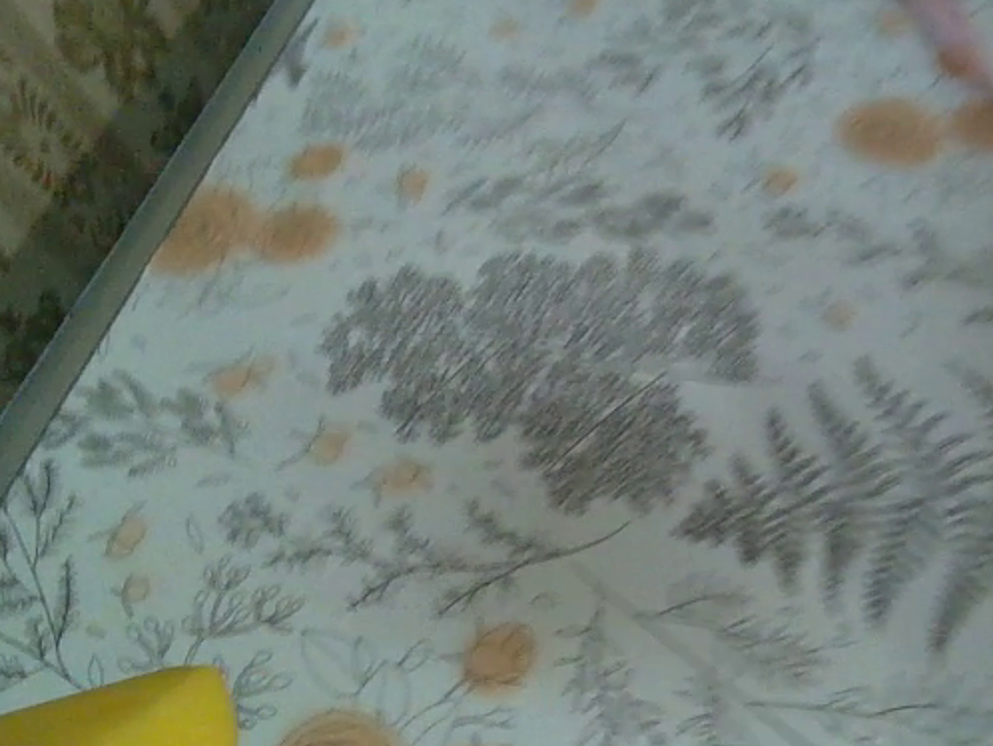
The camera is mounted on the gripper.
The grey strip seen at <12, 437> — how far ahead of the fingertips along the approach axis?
Close to 17.1 centimetres.

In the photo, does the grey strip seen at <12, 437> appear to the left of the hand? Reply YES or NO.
YES

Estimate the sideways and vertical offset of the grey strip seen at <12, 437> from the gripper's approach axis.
Shift 21.1 centimetres left and 5.4 centimetres down.

